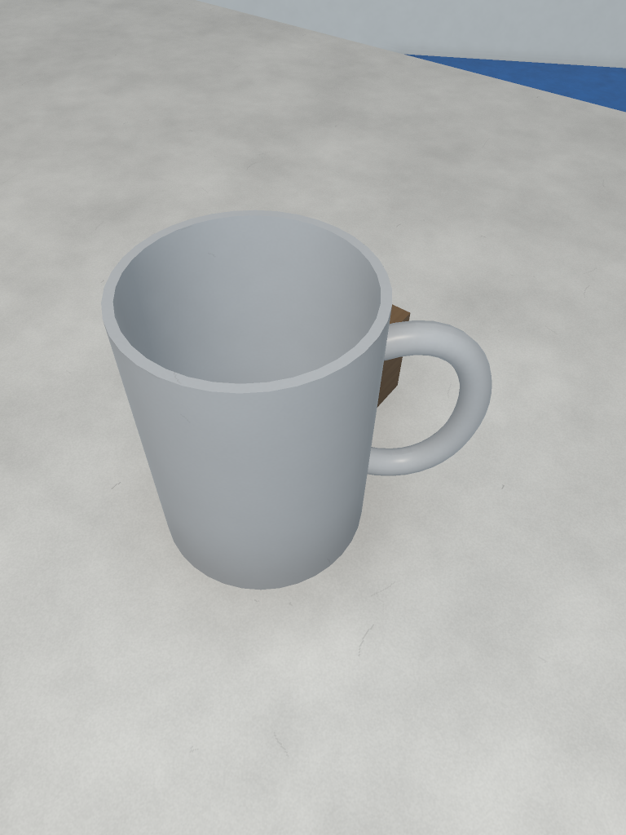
When the mug at pixel <282, 442> and point <123, 447> are compared by camera distance, the farther is point <123, 447>.
From the lens, point <208, 384> is about 139 mm away.
Comparing how far point <68, 452> and point <237, 557> are from the camera, the nearer is point <237, 557>.
Comparing point <118, 448> with point <152, 342>, the nearer to the camera is point <152, 342>.
Seen from the camera, point <510, 471> lies at a depth of 250 mm.
The distance separating the mug at pixel <282, 442> and point <68, 452> is roughly 137 mm.
